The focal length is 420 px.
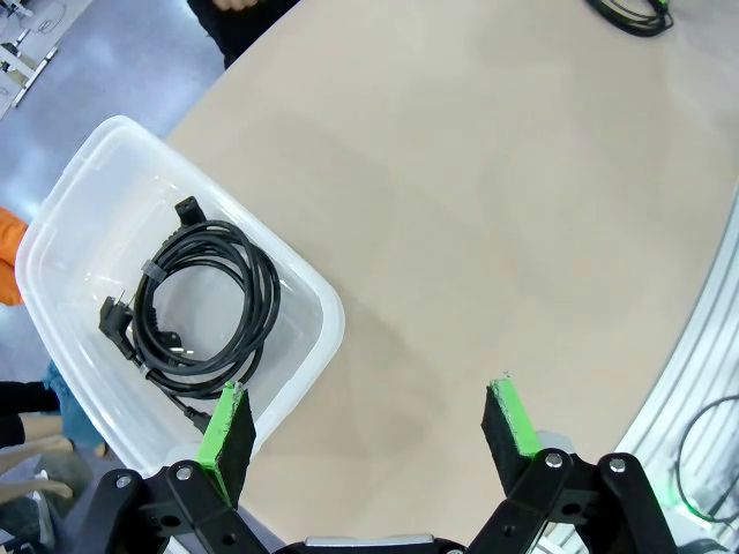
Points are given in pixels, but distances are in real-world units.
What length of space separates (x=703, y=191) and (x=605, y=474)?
432 mm

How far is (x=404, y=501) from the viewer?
0.340m

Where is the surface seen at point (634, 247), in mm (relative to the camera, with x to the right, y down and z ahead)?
(259, -35, 350)

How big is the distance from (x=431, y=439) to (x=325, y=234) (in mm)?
215

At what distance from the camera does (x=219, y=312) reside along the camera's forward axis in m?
0.389

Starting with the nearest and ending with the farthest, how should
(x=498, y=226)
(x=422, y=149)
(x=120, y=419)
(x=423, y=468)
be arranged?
(x=120, y=419) → (x=423, y=468) → (x=498, y=226) → (x=422, y=149)

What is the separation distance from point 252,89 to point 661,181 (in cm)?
47.7

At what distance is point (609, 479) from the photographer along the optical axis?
0.269ft

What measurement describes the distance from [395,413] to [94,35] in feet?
9.514

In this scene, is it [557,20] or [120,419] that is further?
[557,20]

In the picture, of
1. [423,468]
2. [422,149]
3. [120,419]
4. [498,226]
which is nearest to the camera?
[120,419]

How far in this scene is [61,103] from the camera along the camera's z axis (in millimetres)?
1815

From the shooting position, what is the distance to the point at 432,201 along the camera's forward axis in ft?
1.283

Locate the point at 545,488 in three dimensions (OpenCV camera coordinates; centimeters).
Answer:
(4.1, 4.8, 8.3)

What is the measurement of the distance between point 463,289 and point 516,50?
0.292m

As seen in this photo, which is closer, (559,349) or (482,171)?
(559,349)

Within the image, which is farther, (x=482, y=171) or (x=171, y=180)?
(x=171, y=180)

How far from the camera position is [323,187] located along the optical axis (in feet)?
1.351

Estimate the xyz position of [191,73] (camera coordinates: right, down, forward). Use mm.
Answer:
(-816, -968, 1635)

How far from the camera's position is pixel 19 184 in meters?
1.763

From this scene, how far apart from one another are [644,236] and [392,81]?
314 mm

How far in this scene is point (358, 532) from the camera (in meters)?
0.340

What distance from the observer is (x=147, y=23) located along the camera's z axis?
5.910 ft
